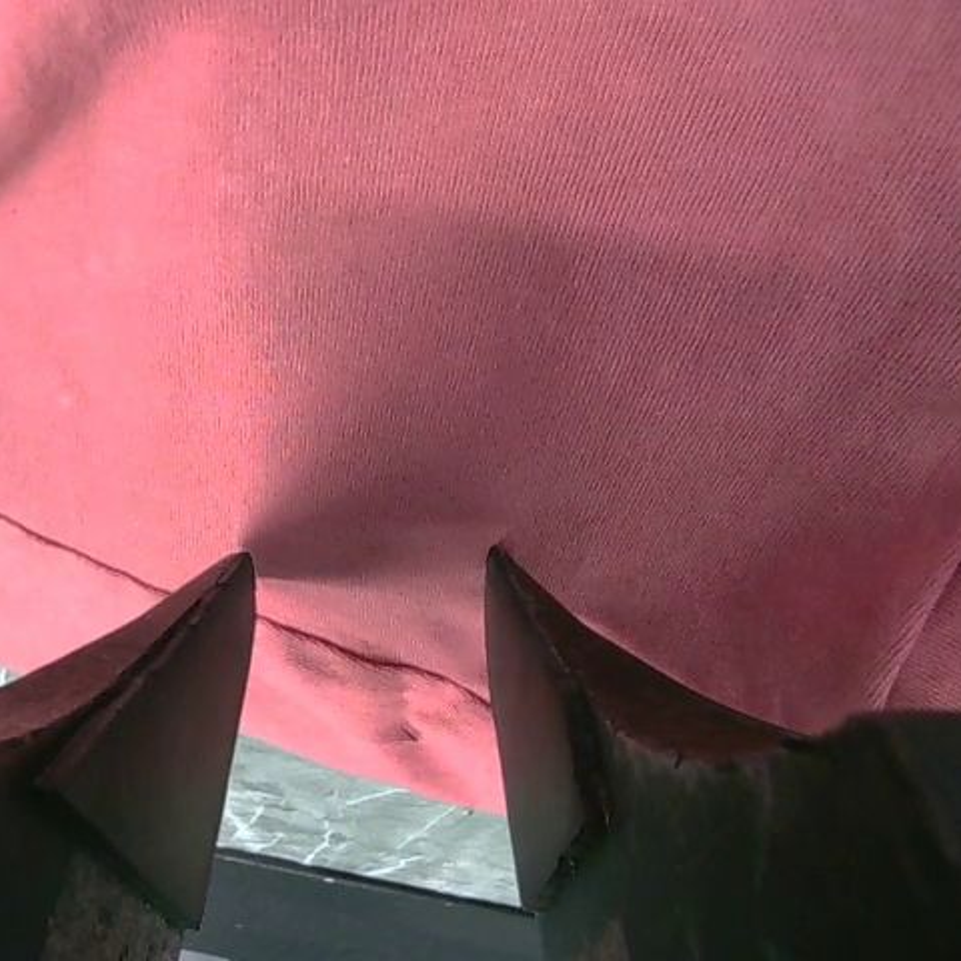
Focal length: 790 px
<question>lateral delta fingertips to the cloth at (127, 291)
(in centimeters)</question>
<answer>3.5 left</answer>
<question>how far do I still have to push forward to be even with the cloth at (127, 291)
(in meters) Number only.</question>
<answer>0.016</answer>
